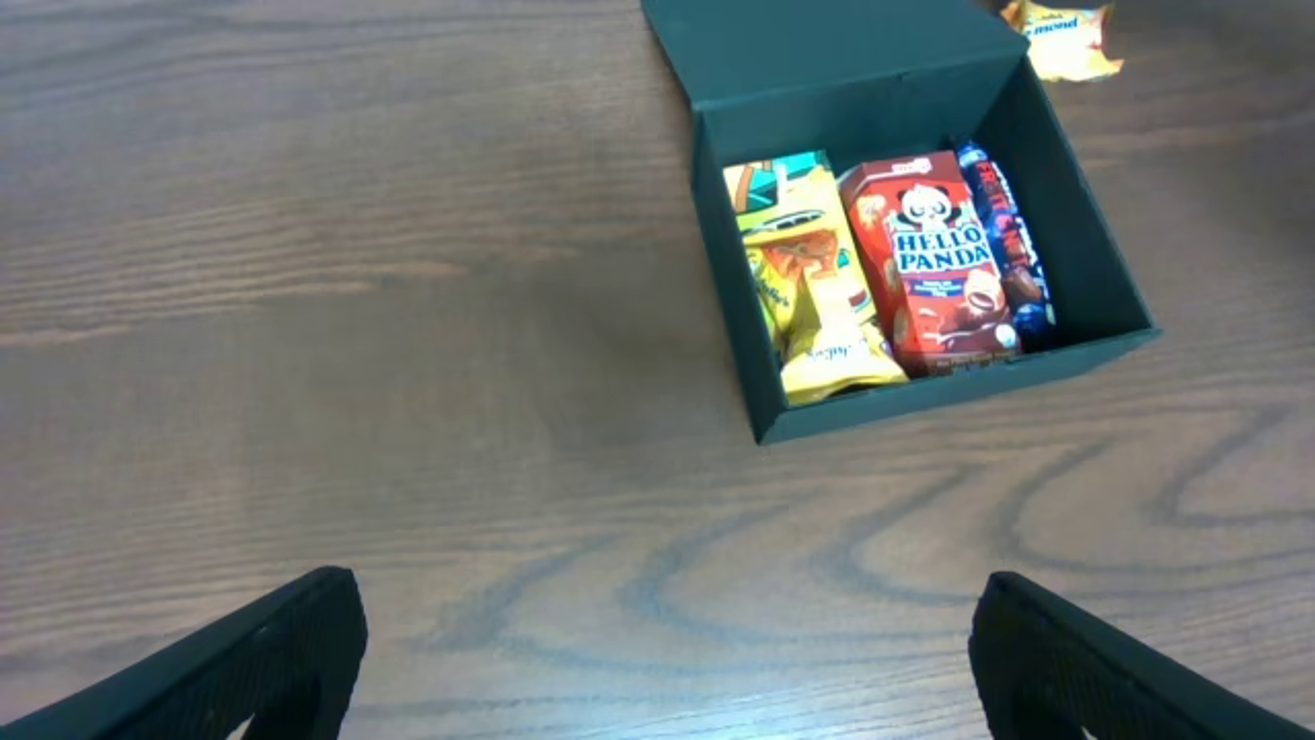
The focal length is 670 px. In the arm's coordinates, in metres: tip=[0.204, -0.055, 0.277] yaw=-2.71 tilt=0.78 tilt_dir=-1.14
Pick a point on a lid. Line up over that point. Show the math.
Lid: at (750, 48)
Where the gripper would land: (661, 598)
Offset right in the image ≈ 0.053 m
Offset up in the image ≈ 0.319 m
Image right, in the arm's axes = (cos(yaw), sin(yaw)) = (cos(-2.71), sin(-2.71)) = (-0.908, -0.418)
Image up, in the arm's axes = (-sin(yaw), cos(yaw)) = (0.418, -0.908)
Move = offset right · image right + offset up · image up = 0.053 · (-0.908, -0.418) + 0.319 · (0.418, -0.908) = (0.085, -0.312) m
Goal = tip + move = (0.204, -0.055) + (0.085, -0.312) = (0.289, -0.367) m
Distance to move = √(0.085² + (-0.312)²) = 0.323 m
Lined up before the move (within 0.02 m)? 0.323 ≥ 0.02, so no
